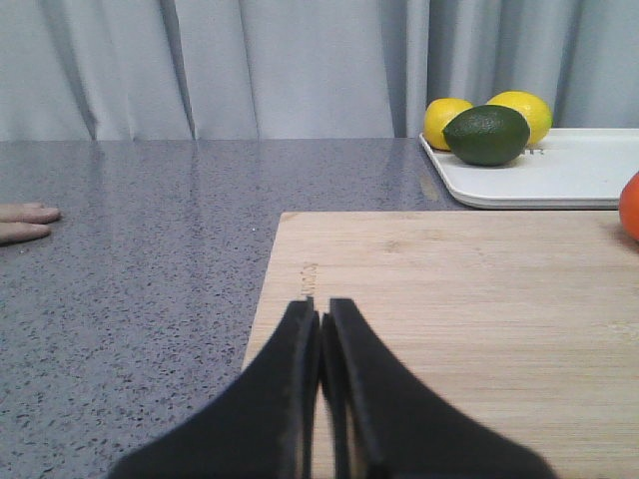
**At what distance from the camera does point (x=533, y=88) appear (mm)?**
669 mm

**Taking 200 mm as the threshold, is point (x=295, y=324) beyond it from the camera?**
nope

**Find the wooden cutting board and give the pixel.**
(x=449, y=319)

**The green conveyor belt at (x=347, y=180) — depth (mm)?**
not visible

